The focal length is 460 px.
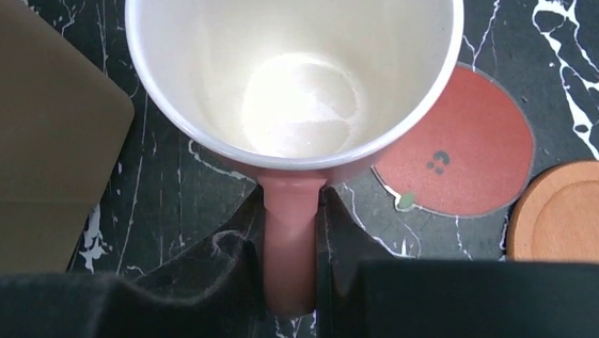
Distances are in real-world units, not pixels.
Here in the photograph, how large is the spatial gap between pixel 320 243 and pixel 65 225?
0.14m

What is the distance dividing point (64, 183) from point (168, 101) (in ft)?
0.33

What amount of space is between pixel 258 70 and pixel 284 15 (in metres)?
0.02

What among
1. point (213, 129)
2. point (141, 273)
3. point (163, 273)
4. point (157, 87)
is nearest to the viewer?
point (163, 273)

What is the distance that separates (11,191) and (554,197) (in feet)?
0.76

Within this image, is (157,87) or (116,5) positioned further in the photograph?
(116,5)

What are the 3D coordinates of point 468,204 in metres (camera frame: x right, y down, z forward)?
(0.085, 0.018, 0.232)

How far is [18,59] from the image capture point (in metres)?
0.13

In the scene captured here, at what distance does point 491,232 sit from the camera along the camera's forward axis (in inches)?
9.17

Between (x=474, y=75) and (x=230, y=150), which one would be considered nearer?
(x=230, y=150)

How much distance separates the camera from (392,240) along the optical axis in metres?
0.23

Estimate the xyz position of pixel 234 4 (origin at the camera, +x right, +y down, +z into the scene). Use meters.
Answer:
(-0.020, -0.050, 0.139)

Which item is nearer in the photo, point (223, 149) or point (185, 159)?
point (223, 149)

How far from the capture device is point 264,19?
0.493 feet

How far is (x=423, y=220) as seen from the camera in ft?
0.77

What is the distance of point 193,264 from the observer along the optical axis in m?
0.09

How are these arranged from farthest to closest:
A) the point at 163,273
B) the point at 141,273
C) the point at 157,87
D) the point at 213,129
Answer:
1. the point at 141,273
2. the point at 213,129
3. the point at 157,87
4. the point at 163,273

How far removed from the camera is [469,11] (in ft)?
0.80

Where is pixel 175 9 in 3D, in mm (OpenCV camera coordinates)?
(-33, -42, 121)

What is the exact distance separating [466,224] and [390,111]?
11.7cm

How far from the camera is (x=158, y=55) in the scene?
11.3 centimetres

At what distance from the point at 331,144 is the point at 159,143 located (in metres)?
0.11

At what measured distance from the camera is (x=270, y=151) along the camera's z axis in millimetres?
160
